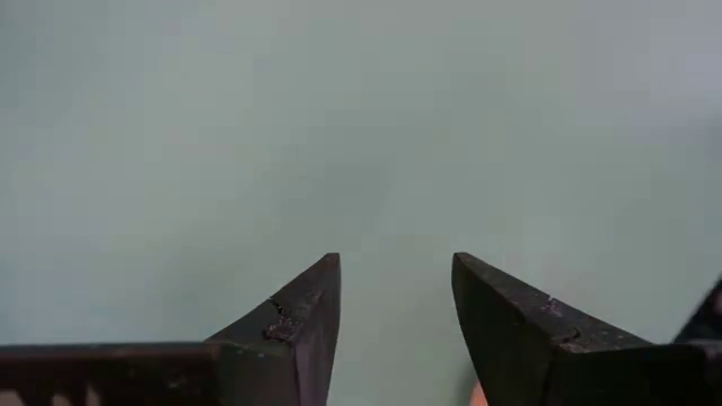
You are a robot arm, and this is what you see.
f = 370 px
(1) what is distance of the spot at pixel [305, 71] to the camera
(Unit: inches)
Solution: ~8.0 inches
(2) Need to know the nearer one: the spot at pixel [88, 244] or the spot at pixel [509, 257].
Solution: The spot at pixel [88, 244]
(3) What distance is the spot at pixel [300, 262] from the camera at in inches?
Solution: ~9.2 inches
